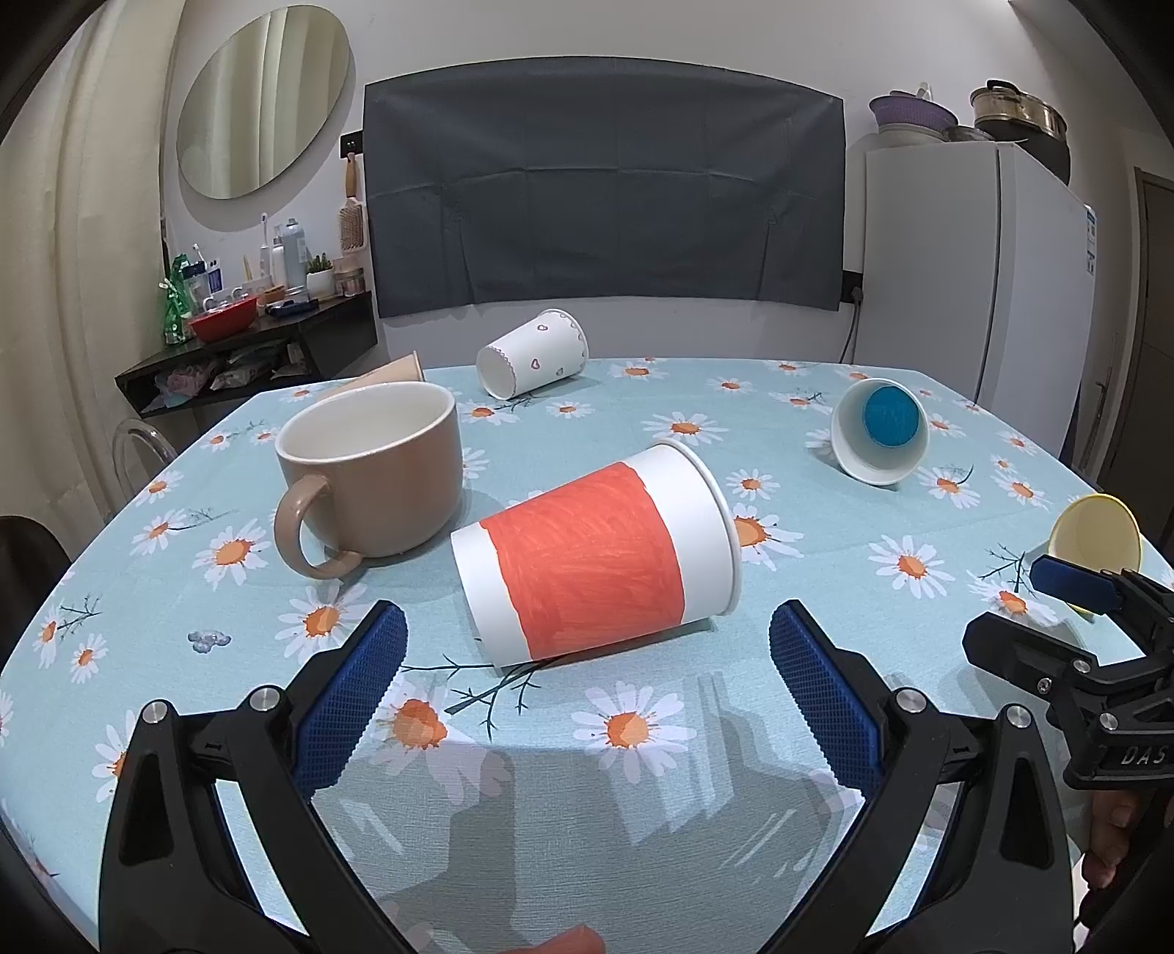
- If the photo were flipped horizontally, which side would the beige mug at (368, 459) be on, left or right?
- Right.
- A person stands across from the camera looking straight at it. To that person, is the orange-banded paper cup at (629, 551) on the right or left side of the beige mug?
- Left.
